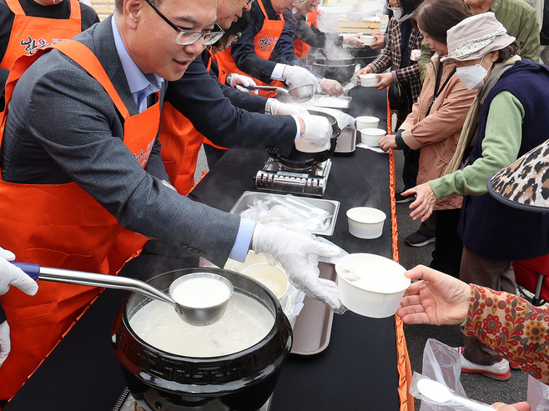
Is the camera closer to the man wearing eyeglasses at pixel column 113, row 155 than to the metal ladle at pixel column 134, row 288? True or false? False.
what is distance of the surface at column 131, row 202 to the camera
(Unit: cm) 136.1 centimetres.
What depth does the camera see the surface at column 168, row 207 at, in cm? 136.0 centimetres.
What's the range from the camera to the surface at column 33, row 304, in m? 1.507 metres.
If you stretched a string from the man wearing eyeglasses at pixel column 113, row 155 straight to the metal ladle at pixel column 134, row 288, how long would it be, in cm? 40.6 centimetres.
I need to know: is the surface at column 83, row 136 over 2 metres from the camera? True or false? False.
